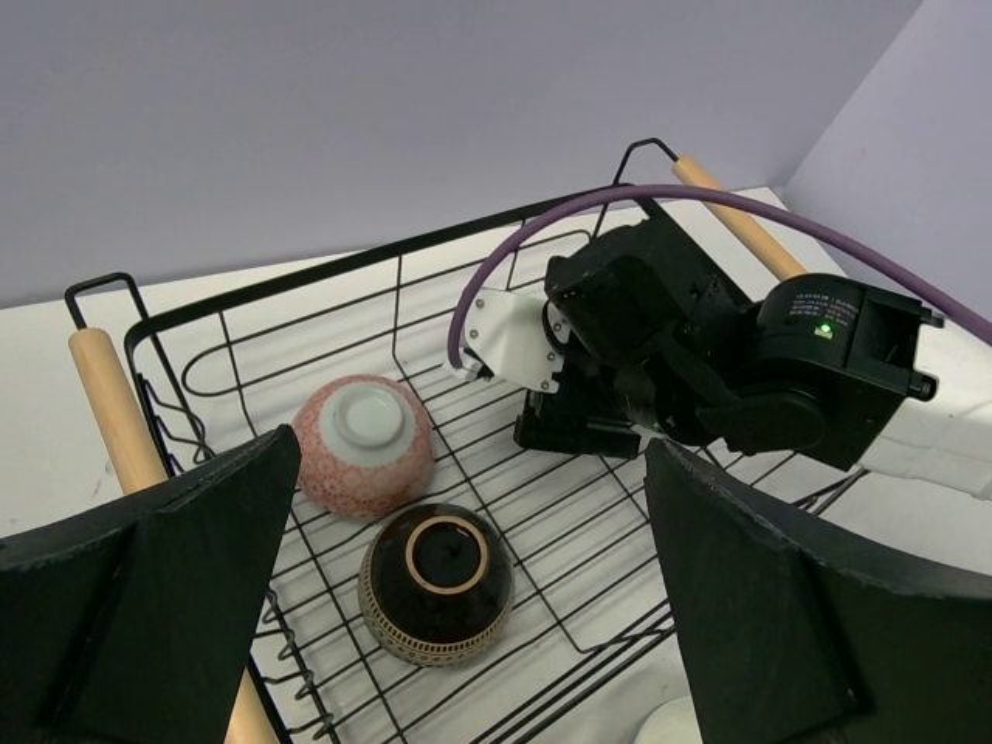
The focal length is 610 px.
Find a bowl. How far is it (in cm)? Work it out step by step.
Pixel: (436, 577)
Opposite edges: (435, 504), (435, 665)
Span in the image = 665 − 504 = 161 px
Actual span ≈ 10.3 cm
Distance from the camera = focal length × actual span / span in the image = 610 × 10.3 / 161 = 39.0 cm
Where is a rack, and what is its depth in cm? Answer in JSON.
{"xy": [329, 306], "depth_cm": 57.7}
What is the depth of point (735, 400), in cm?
28.2
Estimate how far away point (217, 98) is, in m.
0.43
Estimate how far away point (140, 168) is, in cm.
45.4
